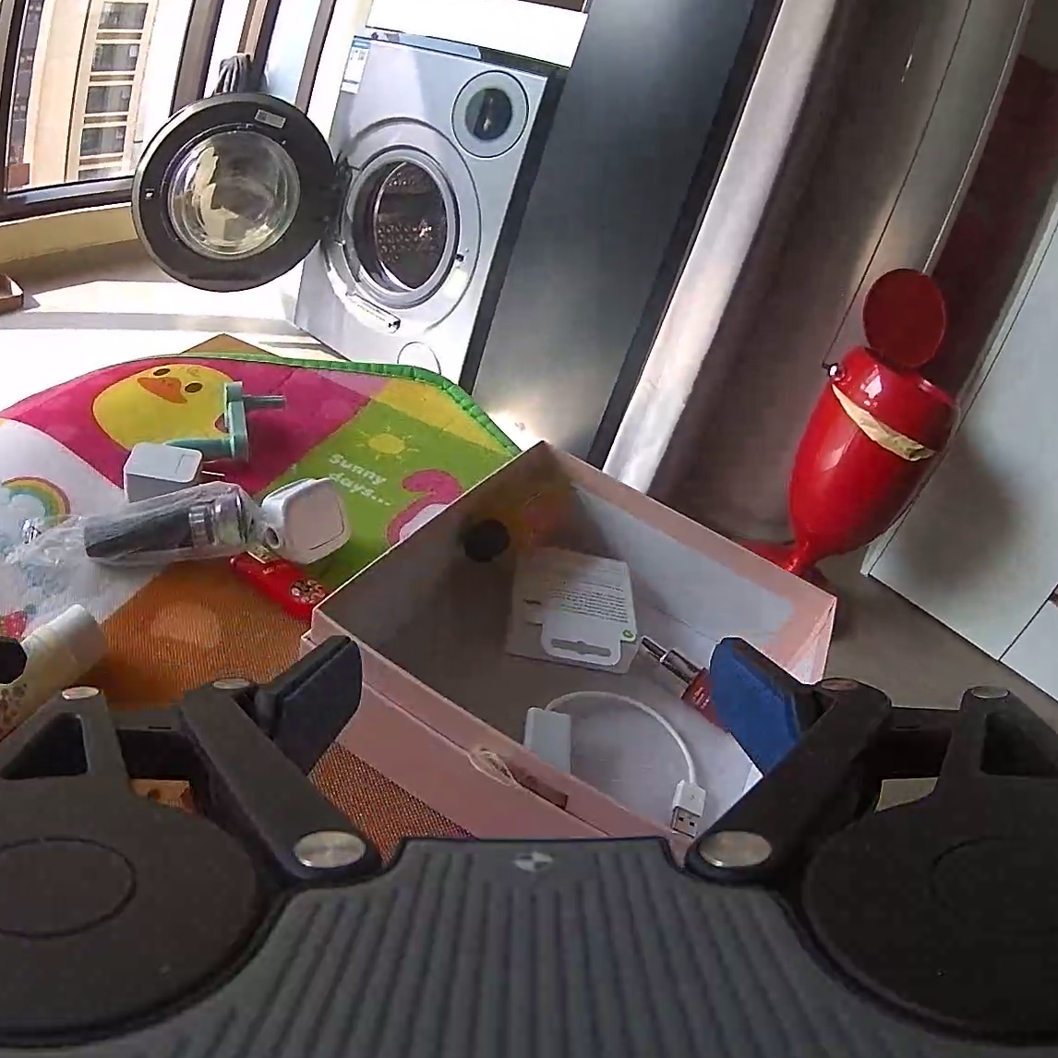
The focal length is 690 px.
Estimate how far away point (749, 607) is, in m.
0.380
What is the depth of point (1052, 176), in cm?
118.7
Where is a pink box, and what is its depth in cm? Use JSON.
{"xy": [433, 730], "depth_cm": 23.8}
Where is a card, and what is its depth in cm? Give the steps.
Pixel: (585, 601)
Edges: (511, 597), (635, 619)
Apparent span = sqrt((635 - 511)**2 + (619 - 597)**2) = 126 px
True span ~ 6.8 cm
Depth = focal length * true span / apparent span = 690 * 6.8 / 126 = 37.2 cm
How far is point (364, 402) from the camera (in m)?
0.509
